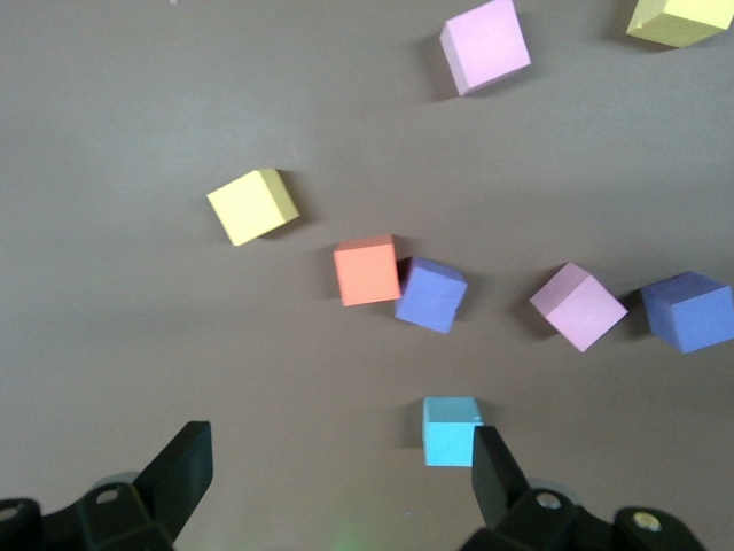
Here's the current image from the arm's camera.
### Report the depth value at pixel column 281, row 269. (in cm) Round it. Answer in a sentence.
The z-distance from the camera to pixel column 281, row 269 is 53 cm.

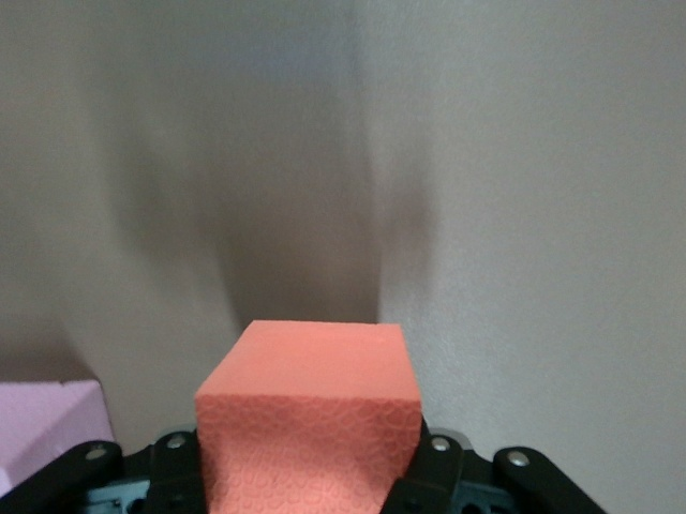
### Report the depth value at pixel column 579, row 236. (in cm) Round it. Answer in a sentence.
The z-distance from the camera to pixel column 579, row 236 is 18 cm.

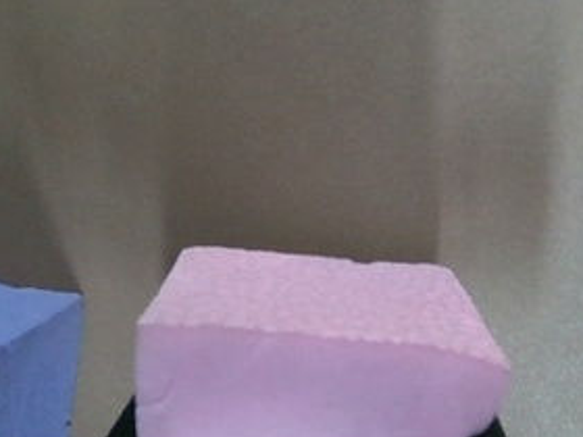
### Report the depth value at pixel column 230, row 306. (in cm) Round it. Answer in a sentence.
The z-distance from the camera to pixel column 230, row 306 is 14 cm.

